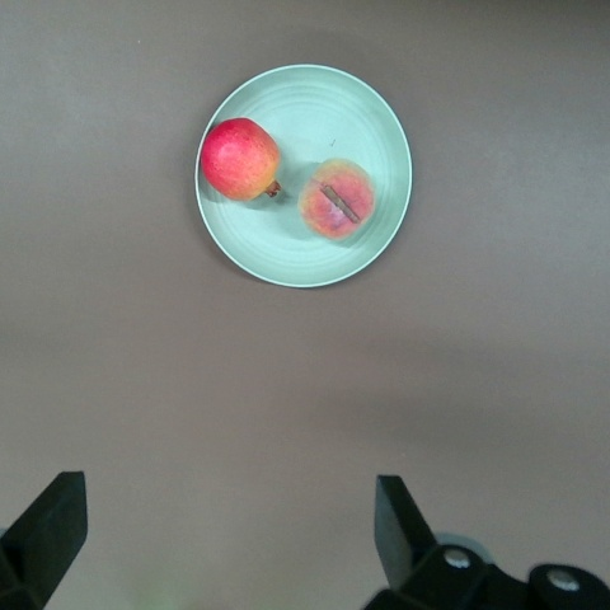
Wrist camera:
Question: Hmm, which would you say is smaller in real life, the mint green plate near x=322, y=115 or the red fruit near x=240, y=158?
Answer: the red fruit

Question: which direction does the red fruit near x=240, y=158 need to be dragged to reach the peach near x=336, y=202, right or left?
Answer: right

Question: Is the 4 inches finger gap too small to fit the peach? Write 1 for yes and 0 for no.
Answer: 0

